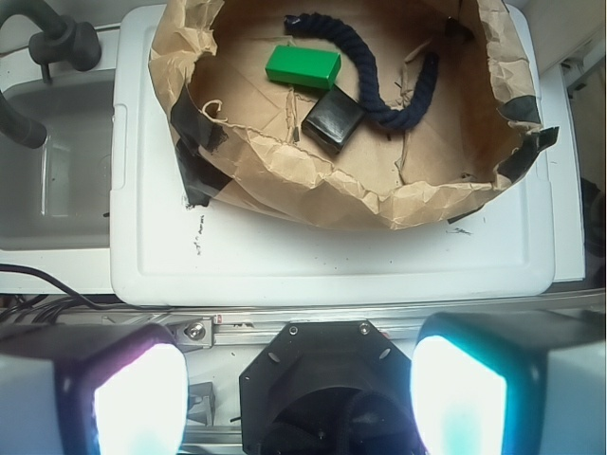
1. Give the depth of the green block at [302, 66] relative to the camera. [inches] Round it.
11in
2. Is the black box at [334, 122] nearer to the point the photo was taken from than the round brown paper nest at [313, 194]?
No
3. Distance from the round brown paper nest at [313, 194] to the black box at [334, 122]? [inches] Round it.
5in
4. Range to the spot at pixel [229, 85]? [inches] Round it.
12in
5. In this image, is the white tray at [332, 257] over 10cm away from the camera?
Yes
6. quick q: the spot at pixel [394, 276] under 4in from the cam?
No
